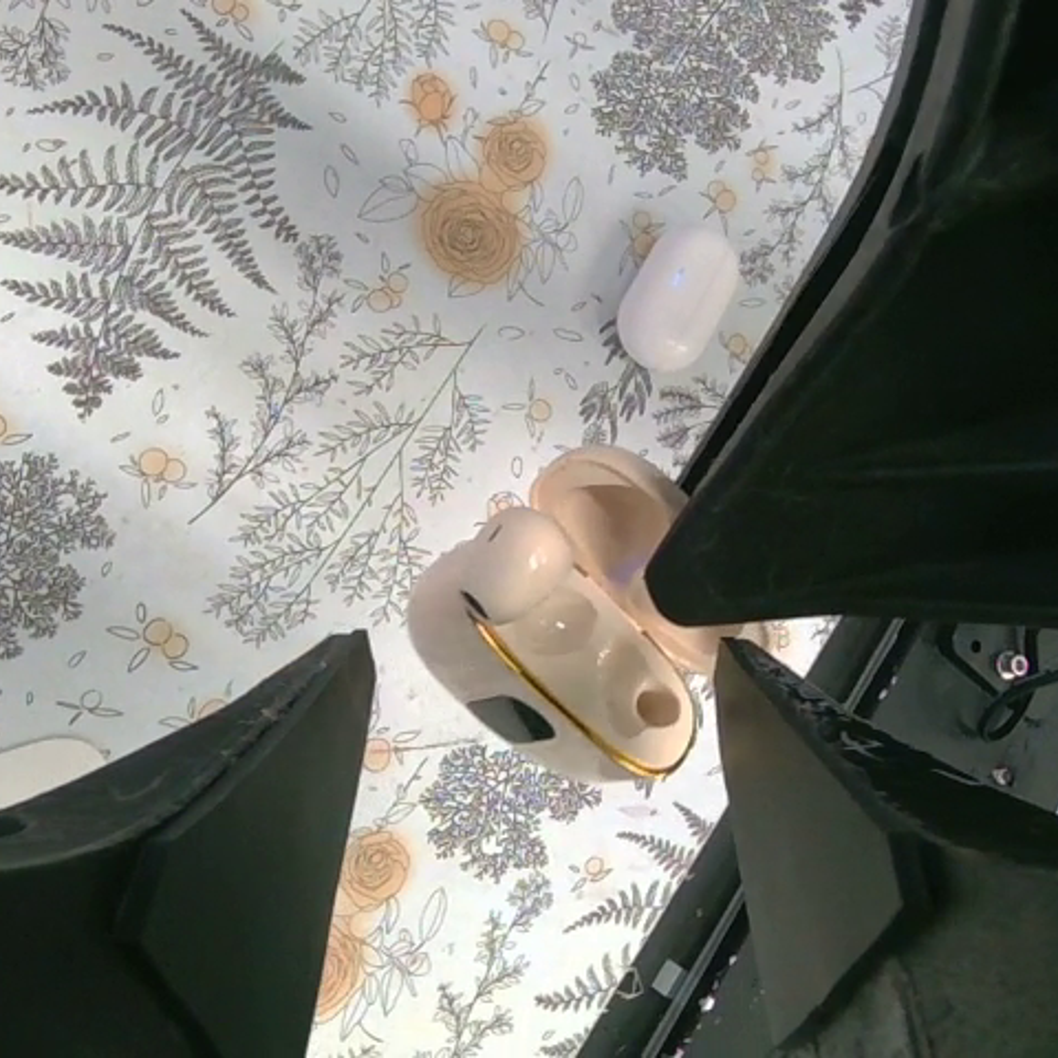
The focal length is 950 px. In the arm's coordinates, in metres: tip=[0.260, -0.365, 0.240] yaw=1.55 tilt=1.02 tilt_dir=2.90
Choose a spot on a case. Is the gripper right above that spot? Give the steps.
Case: at (565, 653)
Going straight down, the gripper lands at: (537, 658)
Error right in the picture ≈ 0.005 m
Error up in the picture ≈ 0.001 m
Picture right, in the arm's axes = (cos(yaw), sin(yaw)) = (cos(1.55), sin(1.55)) = (0.021, 1.000)
Picture up, in the arm's axes = (-sin(yaw), cos(yaw)) = (-1.000, 0.021)
Move = error right × picture right + error up × picture up = 0.005 × (0.021, 1.000) + 0.001 × (-1.000, 0.021) = (-0.001, 0.005) m
New position = tip + move = (0.260, -0.365) + (-0.001, 0.005) = (0.259, -0.360) m
Length of the move = √((-0.001)² + 0.005²) = 0.005 m
Lined up (within 0.02 m)? 0.005 < 0.02, so yes
